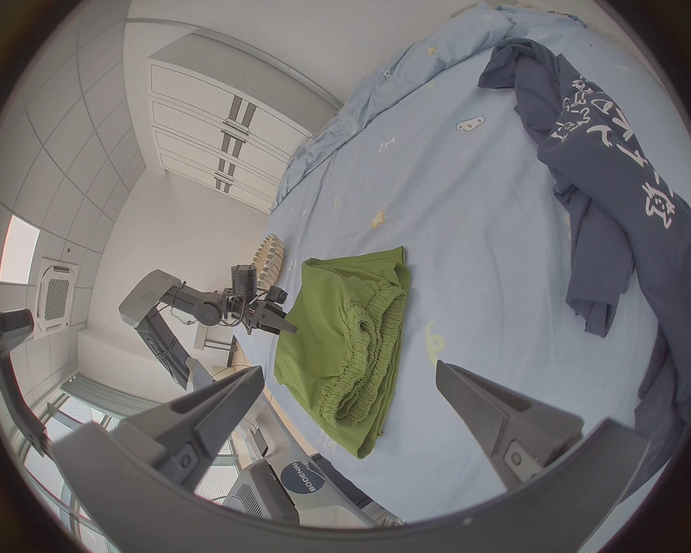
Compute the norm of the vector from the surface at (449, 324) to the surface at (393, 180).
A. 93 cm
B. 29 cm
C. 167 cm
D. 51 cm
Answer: B
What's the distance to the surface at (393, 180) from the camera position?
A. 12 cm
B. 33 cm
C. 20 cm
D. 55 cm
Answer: B
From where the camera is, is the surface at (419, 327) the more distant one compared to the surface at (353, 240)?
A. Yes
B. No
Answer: B
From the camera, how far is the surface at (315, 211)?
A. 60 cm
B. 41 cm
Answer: A
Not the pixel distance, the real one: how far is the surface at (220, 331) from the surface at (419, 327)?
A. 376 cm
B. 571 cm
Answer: A
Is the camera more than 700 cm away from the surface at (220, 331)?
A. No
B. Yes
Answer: A
